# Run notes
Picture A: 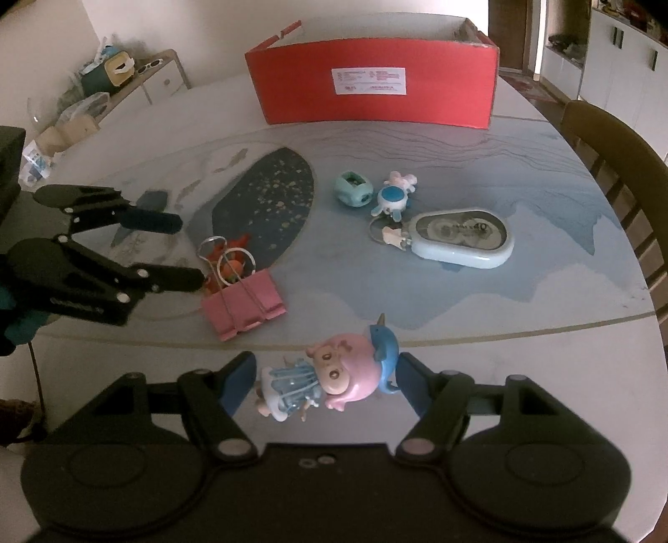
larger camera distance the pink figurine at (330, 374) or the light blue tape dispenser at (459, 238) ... the light blue tape dispenser
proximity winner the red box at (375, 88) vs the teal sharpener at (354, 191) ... the teal sharpener
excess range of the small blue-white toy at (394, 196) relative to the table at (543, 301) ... 0.049 meters
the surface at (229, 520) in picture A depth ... 0.036 meters
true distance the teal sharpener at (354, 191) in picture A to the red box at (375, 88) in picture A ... 0.154 meters
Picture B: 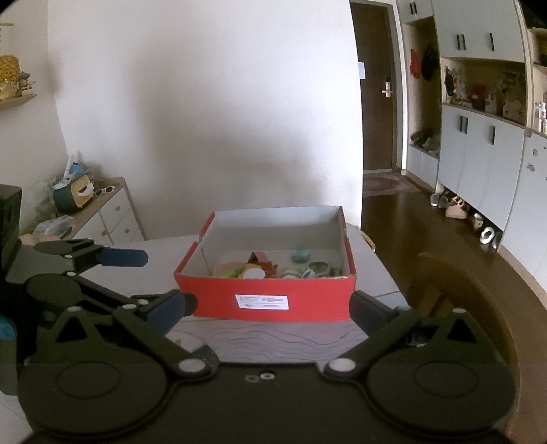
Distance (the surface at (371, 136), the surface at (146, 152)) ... 2.467 meters
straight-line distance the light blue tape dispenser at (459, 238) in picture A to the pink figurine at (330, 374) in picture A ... 0.139 meters
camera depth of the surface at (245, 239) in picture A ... 0.255 meters
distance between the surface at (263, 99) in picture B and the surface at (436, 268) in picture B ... 1.005 meters
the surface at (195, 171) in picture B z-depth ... 1.235 meters
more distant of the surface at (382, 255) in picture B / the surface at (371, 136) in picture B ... the surface at (371, 136) in picture B
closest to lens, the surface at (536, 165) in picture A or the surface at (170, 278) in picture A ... the surface at (170, 278) in picture A
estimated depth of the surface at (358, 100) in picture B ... 1.078 meters
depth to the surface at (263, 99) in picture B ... 1.068 meters
